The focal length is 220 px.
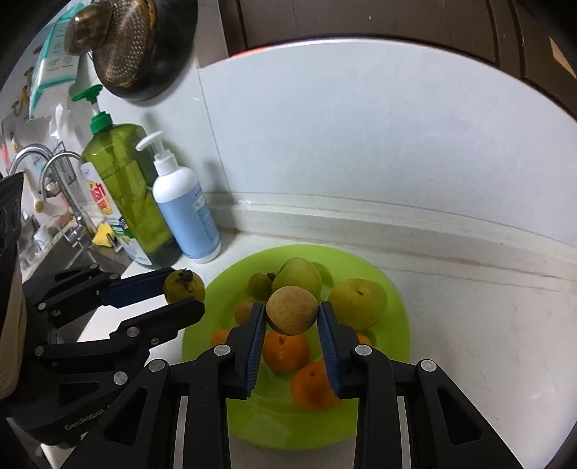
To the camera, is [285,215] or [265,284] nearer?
[265,284]

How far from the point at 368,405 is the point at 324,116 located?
0.24 metres

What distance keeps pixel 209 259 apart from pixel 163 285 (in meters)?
0.17

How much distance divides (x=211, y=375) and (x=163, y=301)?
0.808 feet

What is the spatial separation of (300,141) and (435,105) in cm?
15.3

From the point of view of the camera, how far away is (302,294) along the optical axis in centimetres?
11.4

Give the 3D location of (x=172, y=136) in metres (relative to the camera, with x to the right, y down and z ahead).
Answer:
(-0.178, -0.167, 0.267)

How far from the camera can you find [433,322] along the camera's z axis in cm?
19.2

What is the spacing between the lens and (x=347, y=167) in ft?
0.77

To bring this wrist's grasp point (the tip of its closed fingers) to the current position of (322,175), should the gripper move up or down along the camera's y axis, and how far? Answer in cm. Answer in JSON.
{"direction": "up", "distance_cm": 12.3}

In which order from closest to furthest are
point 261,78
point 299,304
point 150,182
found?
1. point 299,304
2. point 261,78
3. point 150,182

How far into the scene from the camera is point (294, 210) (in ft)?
0.95

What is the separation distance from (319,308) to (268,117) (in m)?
0.21

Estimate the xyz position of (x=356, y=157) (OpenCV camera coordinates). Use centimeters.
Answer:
(7.1, -9.9, 22.1)

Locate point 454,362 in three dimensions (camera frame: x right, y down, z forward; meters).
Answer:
(0.161, 0.113, 0.154)

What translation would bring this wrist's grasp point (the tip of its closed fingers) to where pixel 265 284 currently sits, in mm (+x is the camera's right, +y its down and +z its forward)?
(-28, 2, 101)

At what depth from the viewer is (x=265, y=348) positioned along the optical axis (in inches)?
6.77

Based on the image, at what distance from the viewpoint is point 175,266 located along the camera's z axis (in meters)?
0.31

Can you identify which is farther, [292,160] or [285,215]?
[285,215]

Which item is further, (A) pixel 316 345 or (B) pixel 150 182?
(B) pixel 150 182

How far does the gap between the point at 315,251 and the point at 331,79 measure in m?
0.19

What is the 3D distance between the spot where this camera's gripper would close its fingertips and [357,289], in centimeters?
7.6

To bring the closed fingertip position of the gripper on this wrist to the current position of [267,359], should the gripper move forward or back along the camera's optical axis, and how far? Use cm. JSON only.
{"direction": "forward", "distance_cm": 4.0}

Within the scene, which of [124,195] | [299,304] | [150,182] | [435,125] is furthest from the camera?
[150,182]

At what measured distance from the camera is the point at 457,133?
0.16 metres

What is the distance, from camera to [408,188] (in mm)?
222

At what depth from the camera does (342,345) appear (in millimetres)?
82
